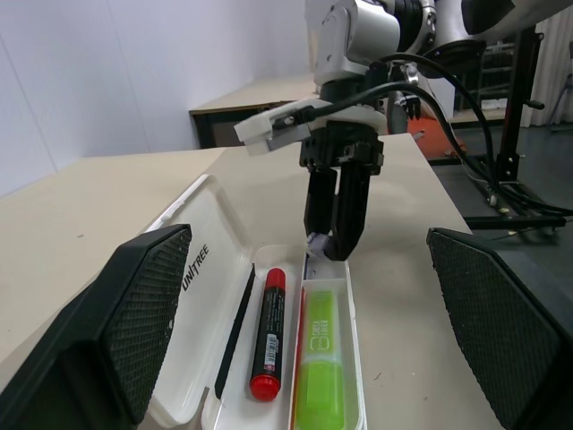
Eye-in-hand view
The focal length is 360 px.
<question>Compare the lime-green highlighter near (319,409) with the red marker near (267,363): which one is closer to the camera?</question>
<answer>the lime-green highlighter</answer>
